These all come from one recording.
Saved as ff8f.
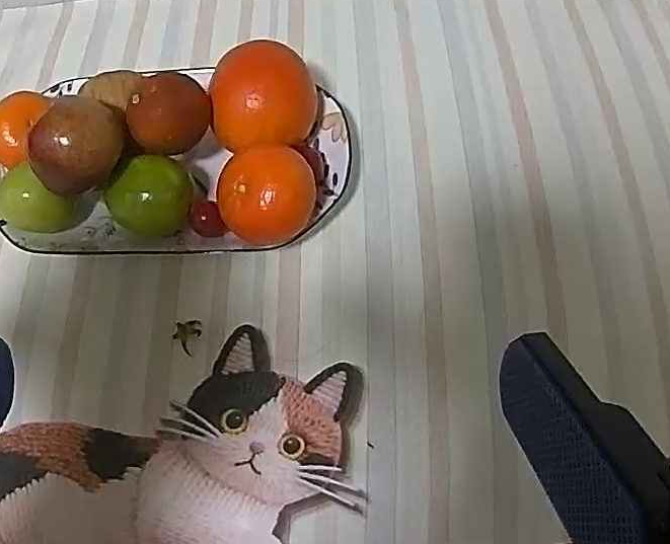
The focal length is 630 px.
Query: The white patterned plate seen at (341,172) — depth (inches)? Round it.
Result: 16
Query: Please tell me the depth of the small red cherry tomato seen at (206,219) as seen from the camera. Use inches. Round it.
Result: 16
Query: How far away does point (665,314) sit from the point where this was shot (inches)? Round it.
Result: 16
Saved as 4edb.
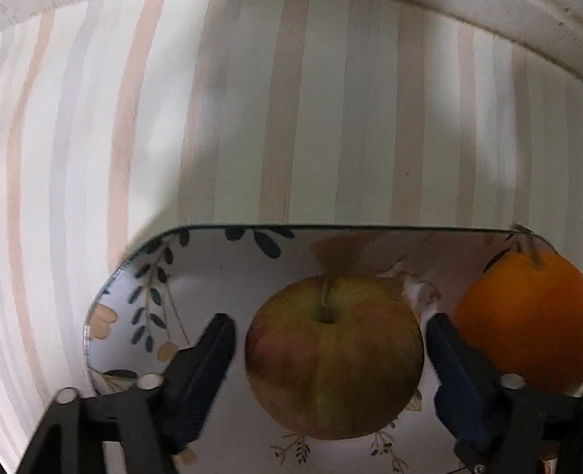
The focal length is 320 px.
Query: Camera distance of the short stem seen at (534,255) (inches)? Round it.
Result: 4
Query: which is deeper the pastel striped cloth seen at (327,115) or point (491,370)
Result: pastel striped cloth seen at (327,115)
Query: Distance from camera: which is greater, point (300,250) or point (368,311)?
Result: point (300,250)
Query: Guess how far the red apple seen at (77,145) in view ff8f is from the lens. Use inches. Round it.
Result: 14
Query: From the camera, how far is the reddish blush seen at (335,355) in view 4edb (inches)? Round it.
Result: 4
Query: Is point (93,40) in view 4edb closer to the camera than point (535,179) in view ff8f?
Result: Yep
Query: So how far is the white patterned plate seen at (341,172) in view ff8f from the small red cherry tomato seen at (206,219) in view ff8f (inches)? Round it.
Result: 4
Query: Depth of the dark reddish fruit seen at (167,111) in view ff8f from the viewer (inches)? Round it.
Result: 14
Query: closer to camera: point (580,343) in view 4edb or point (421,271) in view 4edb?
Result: point (580,343) in view 4edb
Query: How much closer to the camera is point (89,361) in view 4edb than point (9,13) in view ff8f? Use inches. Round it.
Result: 16
